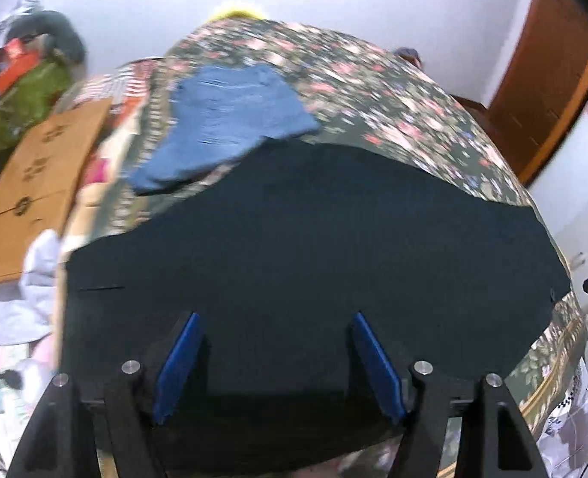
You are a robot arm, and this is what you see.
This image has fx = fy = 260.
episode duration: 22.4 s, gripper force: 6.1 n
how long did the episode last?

the episode lasted 22.4 s.

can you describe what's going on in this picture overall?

a big dark piece of fabric is spread out on top of a flowery cover, with a blue piece of clothing lying just behind it. there's some clutter and a flat piece of cardboard off to the left, and something brown and wooden in the top right corner. two black and blue gripper fingers reach in from the bottom.

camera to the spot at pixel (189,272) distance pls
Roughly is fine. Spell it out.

one hundred seventy-six millimetres

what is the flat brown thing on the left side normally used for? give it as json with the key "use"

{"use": "cardboard like that is normally used for boxes and packaging"}

